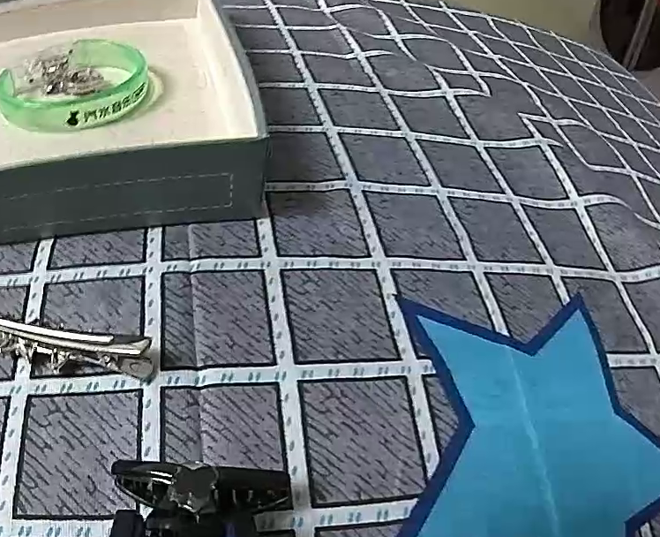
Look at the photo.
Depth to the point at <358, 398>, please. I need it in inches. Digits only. 6.0
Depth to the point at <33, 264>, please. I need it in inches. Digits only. 6.5
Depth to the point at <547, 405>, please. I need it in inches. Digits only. 6.6
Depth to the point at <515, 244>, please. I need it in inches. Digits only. 8.6
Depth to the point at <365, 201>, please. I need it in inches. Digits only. 8.4
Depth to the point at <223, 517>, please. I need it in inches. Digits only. 4.1
